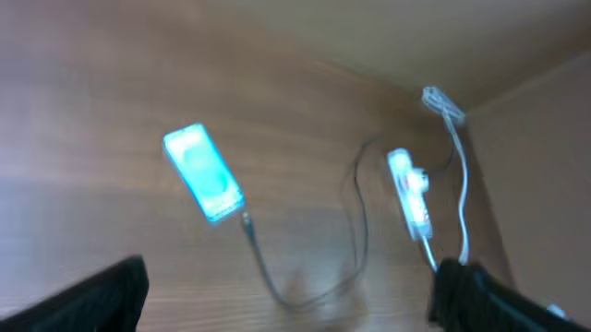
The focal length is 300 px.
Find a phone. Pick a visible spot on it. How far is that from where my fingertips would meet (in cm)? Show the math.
Where the fingertips would meet: pixel (292, 272), depth ≈ 9.5 cm
Phone: pixel (191, 151), depth ≈ 47.3 cm
Ahead = object depth - fingertip depth = 47.3 - 9.5 = 37.8 cm
Right of the fingertips ≈ -16.4 cm
Down from the fingertips ≈ -5.8 cm
Straight-line distance = √(ahead² + right² + down²) = √(37.8² + (-16.4)² + (-5.8)²) = 41.6 cm
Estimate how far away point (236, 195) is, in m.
0.485
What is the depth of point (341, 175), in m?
0.630
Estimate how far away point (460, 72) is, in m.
0.845
